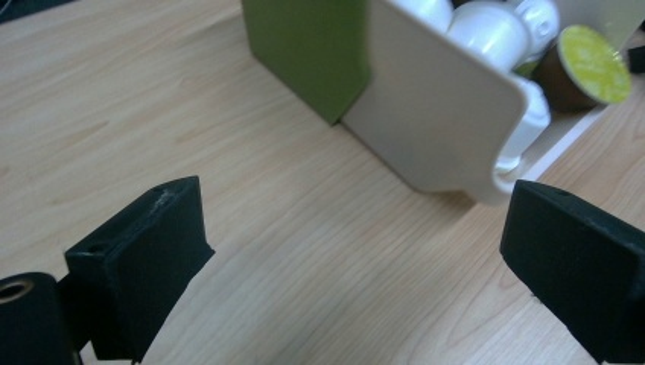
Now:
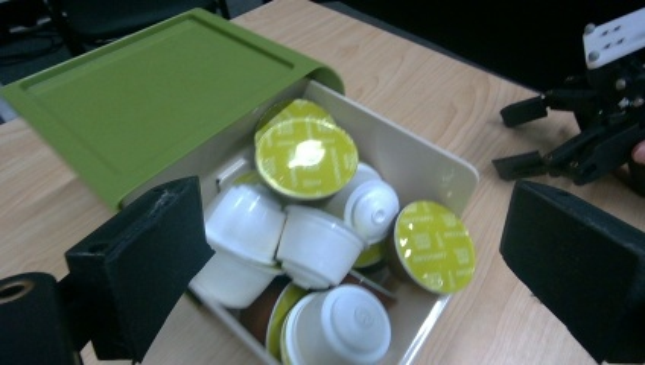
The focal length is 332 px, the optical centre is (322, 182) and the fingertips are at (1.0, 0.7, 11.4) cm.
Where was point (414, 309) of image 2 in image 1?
[561, 126]
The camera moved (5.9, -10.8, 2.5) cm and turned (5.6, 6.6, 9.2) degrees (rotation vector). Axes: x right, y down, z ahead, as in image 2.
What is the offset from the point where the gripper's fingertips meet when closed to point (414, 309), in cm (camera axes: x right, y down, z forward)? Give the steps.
Match in image 1: (561, 126)
Lens distortion: small
Without the rotation = (561, 126) rotated by (-5.6, -6.6, -9.2) degrees = (496, 130)
Parallax in y = 130 − 309 = -179 px
Pixels from centre = 130 − 182 = -52 px
Depth = (focal length × move down − pixels from centre × move ahead) ÷ parallax = (332 × (-10.8) − (-52) × 2.5) ÷ (-179) = (-3585.6 − (-130)) ÷ (-179) = -3455.6 ÷ (-179) = 19.3 cm
Right of the camera = (x − centre x) × depth ÷ focal length = (414 − 322) × 19.3 ÷ 332 = 5.3 cm
Down from the camera = (y − centre y) × depth ÷ focal length = (309 − 182) × 19.3 ÷ 332 = 7.4 cm
Offset = (right, down, depth) − fingertips = (5.3, 7.4, 19.3) − (1.0, 0.7, 11.4) = (4.3, 6.7, 7.9) cm
Is that point where the fingertips would close? no
